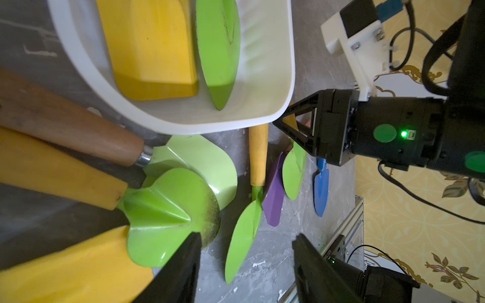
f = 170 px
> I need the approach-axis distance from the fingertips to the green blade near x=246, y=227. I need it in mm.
Approx. 63 mm
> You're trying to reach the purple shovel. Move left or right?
Right
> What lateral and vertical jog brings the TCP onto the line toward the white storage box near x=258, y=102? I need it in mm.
16 mm right; 47 mm up
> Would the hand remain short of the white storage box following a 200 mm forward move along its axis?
No
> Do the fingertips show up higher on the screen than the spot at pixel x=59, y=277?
Yes
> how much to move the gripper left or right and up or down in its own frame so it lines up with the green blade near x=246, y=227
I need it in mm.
4 mm right; 67 mm down
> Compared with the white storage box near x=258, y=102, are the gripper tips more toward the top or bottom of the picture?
Bottom
